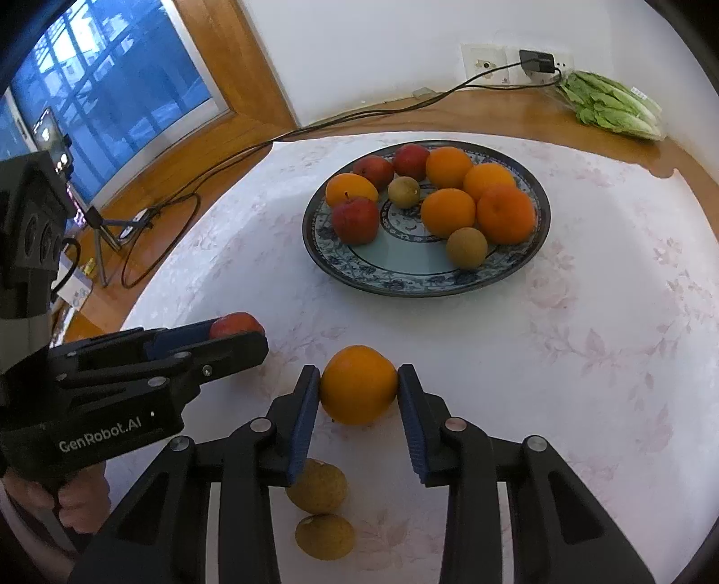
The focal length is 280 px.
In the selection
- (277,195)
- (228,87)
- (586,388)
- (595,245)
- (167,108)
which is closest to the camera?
(586,388)

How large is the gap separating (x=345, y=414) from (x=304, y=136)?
0.43 meters

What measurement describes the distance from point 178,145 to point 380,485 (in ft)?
2.11

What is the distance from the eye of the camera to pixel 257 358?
0.441ft

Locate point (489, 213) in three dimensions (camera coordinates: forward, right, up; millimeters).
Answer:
(136, 72, 49)

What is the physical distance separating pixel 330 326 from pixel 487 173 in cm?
14.0

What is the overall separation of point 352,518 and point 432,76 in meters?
0.58

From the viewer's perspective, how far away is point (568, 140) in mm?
221

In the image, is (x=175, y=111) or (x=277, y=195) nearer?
(x=277, y=195)

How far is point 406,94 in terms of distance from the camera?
39.5 centimetres

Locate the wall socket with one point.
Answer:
(487, 63)

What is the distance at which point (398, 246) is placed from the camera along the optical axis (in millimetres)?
175

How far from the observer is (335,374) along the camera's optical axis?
0.362 feet

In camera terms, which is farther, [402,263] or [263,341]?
[402,263]

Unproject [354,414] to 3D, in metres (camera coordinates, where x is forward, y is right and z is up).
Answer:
(0.107, -0.002, -0.046)

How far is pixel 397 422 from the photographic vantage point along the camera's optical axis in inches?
4.78

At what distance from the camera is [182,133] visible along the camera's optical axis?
455 millimetres

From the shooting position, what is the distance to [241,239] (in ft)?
0.80
